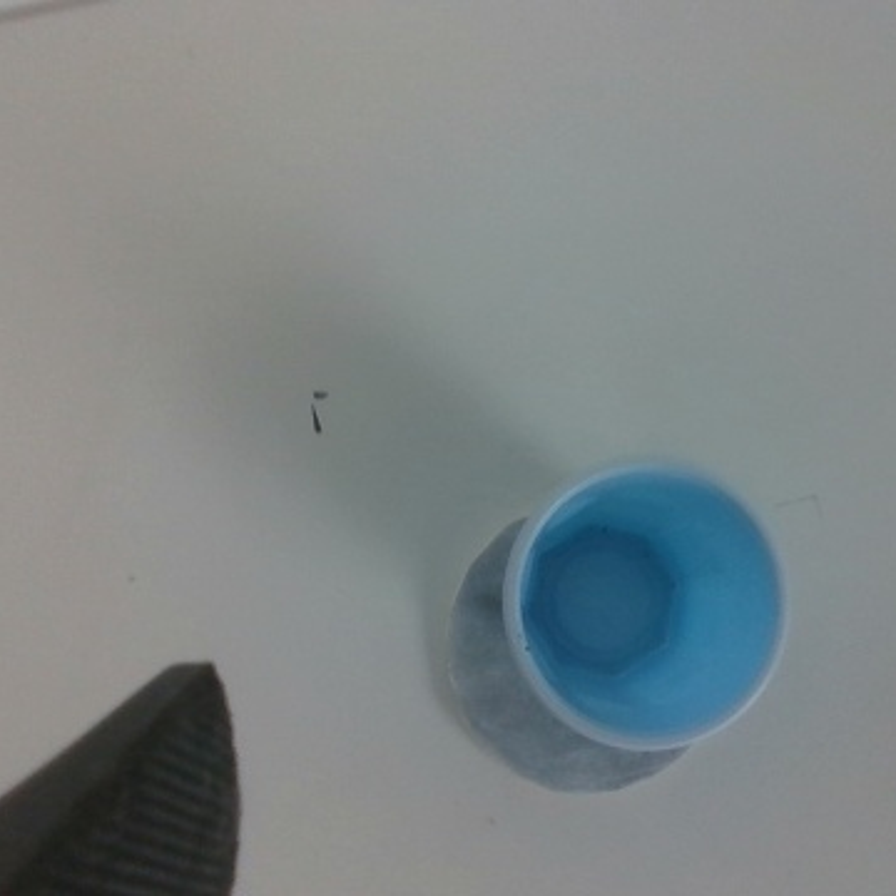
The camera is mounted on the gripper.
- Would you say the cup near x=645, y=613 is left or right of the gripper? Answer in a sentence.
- The cup near x=645, y=613 is positioned to the gripper's right.
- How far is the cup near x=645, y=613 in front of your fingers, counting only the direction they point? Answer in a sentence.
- In the pointing direction, the distance still to close between the jaws and the cup near x=645, y=613 is 20.7 cm.
